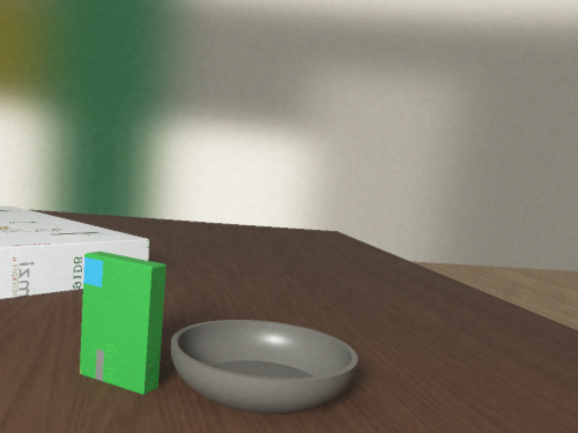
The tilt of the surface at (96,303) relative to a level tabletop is 90°.
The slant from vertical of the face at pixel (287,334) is 9°.
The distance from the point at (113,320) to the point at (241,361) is 92 millimeters.
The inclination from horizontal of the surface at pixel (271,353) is 44°.
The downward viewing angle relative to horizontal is 5°.
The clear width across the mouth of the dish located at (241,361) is 99 millimeters.
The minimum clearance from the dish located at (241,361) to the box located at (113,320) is 6 millimeters.
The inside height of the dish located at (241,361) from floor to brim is 22 millimeters.
